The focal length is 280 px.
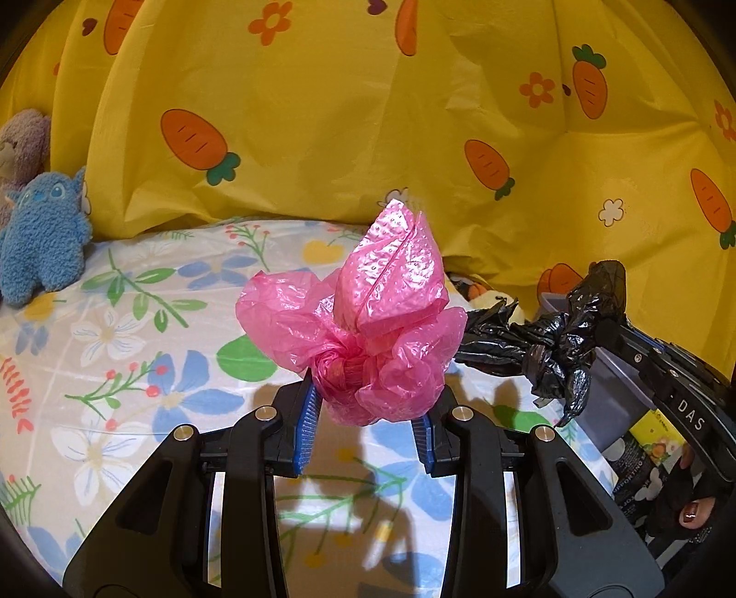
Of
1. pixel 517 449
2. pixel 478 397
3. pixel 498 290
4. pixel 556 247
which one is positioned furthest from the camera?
pixel 498 290

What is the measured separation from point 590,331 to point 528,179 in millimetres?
552

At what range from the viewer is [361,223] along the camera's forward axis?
0.488 m

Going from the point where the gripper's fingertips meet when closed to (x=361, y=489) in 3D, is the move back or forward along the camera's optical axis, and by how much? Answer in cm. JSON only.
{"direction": "forward", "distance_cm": 3.5}

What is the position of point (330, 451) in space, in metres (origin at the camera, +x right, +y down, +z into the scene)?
(-0.026, 0.120, 0.188)

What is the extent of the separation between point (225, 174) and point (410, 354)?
1.518ft

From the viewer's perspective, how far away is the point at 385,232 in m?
0.076

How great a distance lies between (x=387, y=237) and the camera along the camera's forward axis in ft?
0.248

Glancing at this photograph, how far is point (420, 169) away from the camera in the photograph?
0.457 meters

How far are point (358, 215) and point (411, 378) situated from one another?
1.389ft

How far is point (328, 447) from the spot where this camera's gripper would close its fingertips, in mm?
106

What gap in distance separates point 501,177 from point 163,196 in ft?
2.149

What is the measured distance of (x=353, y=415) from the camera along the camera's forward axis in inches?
3.82

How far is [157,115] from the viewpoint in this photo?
0.265 m

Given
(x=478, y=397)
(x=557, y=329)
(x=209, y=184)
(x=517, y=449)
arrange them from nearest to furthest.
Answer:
(x=517, y=449) → (x=557, y=329) → (x=478, y=397) → (x=209, y=184)

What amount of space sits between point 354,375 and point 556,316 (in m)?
0.149

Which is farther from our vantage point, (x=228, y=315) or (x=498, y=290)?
(x=498, y=290)

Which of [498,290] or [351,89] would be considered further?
[498,290]

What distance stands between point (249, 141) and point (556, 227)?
2.153 ft

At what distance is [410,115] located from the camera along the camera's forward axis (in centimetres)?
35.9

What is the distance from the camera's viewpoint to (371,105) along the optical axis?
31.8 centimetres

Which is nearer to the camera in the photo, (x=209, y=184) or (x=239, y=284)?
(x=239, y=284)

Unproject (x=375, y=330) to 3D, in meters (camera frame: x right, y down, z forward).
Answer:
(0.003, 0.010, 0.072)

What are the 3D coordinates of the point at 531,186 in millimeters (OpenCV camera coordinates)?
(397, -253, 548)

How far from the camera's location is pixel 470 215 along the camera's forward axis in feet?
1.904

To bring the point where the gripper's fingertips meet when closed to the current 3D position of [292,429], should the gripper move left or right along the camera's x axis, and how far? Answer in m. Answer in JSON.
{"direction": "left", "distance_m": 0.020}

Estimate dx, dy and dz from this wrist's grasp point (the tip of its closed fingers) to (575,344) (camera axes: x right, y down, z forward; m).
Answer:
(0.135, -0.002, 0.008)
